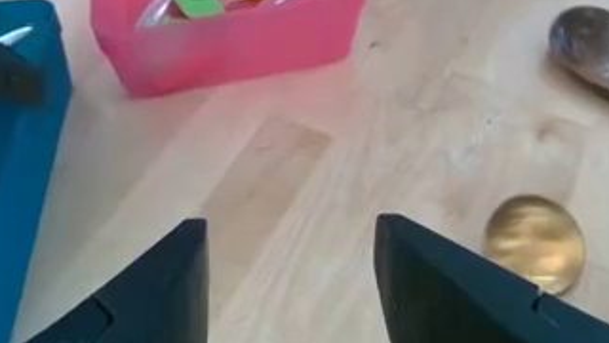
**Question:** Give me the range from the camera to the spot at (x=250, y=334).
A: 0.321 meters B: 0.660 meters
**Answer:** A: 0.321 meters

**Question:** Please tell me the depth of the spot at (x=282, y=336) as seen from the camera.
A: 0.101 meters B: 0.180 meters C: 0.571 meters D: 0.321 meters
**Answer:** D: 0.321 meters

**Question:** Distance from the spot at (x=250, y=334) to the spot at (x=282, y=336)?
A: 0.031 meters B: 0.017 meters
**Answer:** B: 0.017 meters

